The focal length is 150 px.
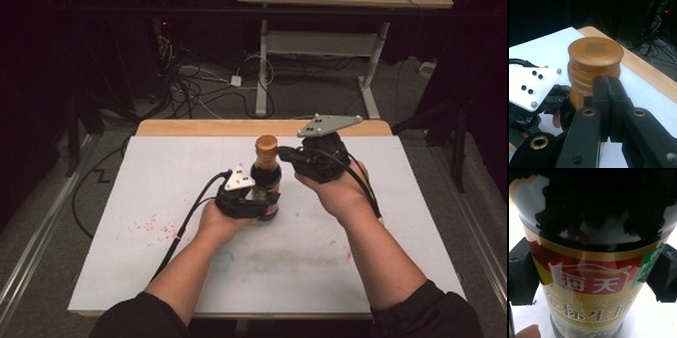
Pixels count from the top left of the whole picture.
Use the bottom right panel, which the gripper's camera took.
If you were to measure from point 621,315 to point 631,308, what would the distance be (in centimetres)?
9.4

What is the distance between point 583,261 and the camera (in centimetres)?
4.7

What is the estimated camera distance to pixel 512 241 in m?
0.232

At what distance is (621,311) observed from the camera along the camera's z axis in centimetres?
7.6

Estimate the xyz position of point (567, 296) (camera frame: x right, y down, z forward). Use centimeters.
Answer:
(-1.0, 1.7, 5.8)

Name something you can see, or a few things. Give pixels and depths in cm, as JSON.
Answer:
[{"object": "label", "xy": [592, 285], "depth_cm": 5.4}]

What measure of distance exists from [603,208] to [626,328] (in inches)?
5.74

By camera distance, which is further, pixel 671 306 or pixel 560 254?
pixel 671 306

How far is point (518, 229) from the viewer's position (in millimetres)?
257

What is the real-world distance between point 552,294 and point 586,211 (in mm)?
40

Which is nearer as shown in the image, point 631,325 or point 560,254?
point 560,254

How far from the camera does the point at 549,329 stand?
14.5cm

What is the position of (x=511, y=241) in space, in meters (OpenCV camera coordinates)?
(-0.131, -0.020, 0.232)

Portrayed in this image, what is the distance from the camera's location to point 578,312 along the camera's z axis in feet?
0.210

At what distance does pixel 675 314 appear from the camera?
16.7cm

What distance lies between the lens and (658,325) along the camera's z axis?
0.157m

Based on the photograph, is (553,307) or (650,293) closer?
(553,307)

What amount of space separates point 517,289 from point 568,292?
3.1cm
